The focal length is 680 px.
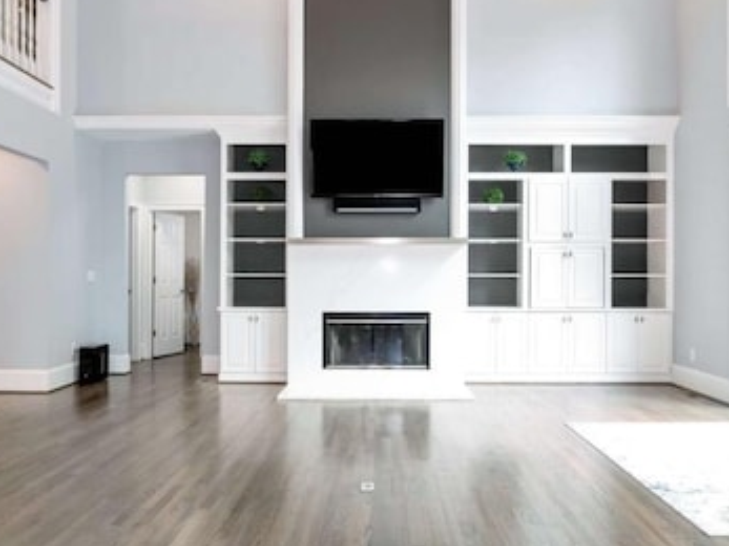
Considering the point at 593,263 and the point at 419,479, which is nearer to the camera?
the point at 419,479

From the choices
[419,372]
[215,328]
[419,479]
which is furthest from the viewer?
[215,328]

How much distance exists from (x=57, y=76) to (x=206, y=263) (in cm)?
257

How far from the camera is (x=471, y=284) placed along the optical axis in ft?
25.4

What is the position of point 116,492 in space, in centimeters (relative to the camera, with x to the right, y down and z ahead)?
(-131, 116, 360)

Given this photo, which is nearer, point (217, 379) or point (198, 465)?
point (198, 465)

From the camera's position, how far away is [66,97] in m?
7.26

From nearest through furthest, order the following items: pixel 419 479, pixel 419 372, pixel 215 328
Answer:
pixel 419 479 → pixel 419 372 → pixel 215 328

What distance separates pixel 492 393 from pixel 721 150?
3184mm

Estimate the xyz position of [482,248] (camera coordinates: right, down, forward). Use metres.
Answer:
(1.35, -0.28, 7.73)

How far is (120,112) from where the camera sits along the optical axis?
7500 mm

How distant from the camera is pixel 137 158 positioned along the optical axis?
825cm

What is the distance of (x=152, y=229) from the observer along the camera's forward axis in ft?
31.8

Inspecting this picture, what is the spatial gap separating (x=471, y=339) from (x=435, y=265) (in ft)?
3.62

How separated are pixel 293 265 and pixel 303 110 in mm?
1621

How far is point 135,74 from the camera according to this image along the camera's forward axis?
751cm

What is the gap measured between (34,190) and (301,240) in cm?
274

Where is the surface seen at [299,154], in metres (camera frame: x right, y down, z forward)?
(-0.67, -1.22, 6.97)

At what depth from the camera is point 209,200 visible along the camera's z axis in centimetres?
819

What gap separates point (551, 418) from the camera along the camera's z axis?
550 centimetres

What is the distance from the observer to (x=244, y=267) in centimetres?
773

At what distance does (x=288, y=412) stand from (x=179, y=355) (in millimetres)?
4588
